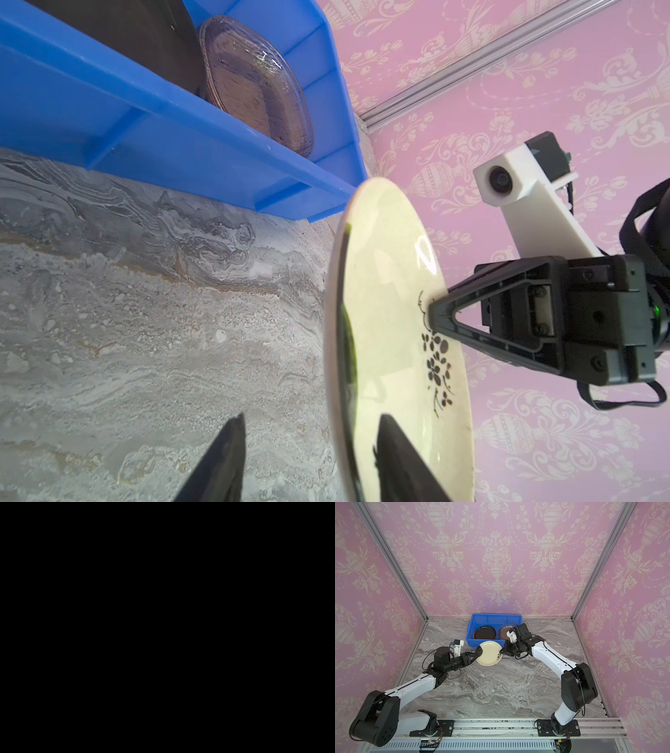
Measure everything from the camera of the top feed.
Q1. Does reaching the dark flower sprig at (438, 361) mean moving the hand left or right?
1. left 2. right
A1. 2.

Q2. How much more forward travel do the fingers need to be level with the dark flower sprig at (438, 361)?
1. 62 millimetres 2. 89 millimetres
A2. 2.

